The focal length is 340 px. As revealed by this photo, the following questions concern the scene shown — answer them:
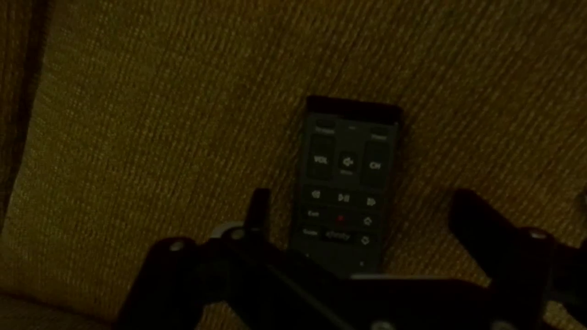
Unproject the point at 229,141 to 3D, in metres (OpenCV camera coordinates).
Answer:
(-0.034, -0.013, 0.175)

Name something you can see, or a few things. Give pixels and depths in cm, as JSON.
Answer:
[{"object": "black remote control", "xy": [346, 179], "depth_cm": 15.5}]

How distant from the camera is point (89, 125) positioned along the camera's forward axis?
7.51 inches

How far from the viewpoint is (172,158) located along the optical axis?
7.19 inches

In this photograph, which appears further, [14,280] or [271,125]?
[14,280]

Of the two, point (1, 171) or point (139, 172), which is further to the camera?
point (1, 171)

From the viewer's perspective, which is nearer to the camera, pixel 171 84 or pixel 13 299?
pixel 171 84

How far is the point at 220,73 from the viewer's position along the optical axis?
0.551ft

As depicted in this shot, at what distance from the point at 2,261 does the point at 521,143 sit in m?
0.32

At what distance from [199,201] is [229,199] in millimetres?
17

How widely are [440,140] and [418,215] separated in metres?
0.04

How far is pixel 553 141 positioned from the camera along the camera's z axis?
14.9 centimetres

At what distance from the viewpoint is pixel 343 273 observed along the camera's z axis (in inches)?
6.26

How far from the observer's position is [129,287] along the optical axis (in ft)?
0.67

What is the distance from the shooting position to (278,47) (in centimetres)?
16.1

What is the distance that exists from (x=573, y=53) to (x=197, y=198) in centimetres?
18.6

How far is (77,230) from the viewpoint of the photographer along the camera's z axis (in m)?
0.20

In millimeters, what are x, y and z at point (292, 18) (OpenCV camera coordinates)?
(-1, -69, 157)
